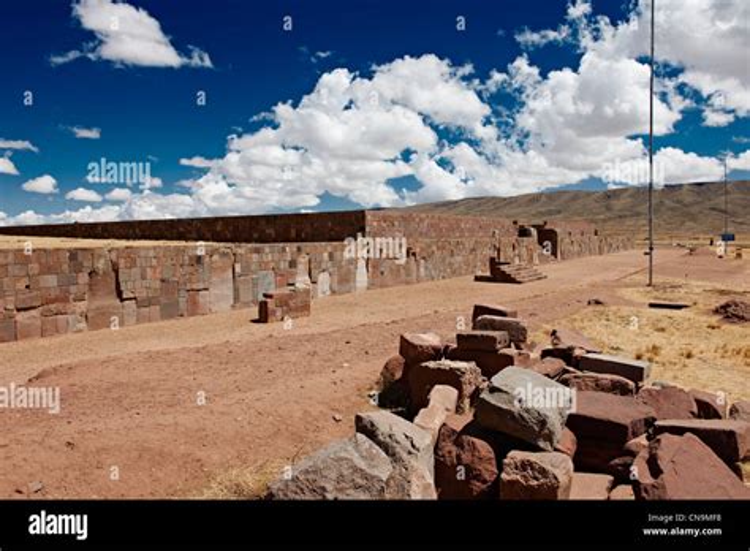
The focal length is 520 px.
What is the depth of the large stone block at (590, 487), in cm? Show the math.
Edges: (571, 484), (611, 484)
True span ≈ 34.2 cm
Span in the image = 611 - 571 = 40 px
Depth = focal length · true span / span in the image = 520 · 34.2 / 40 = 444.6 cm
